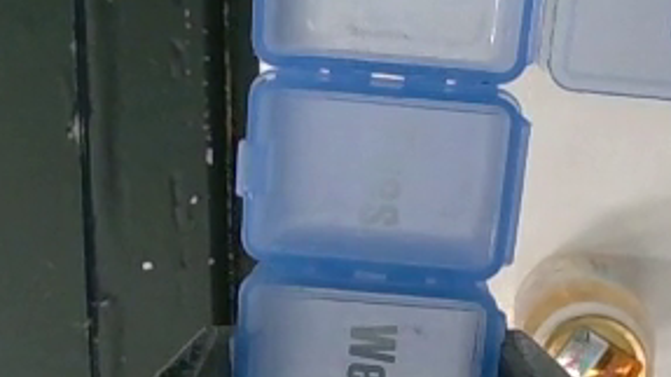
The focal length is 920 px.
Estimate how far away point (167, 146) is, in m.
0.413
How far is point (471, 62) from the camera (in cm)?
13.1
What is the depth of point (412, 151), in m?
0.134
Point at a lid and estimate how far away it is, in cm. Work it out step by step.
Pixel: (382, 179)
Edge pixels: (242, 166), (520, 188)
Span in the image = √((520 - 242)² + (188 - 166)²) = 279 px
True span ≈ 4.1 cm
Distance from the camera = focal length × true span / span in the image = 920 × 4.1 / 279 = 13.5 cm
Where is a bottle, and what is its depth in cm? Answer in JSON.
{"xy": [576, 305], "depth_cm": 31.0}
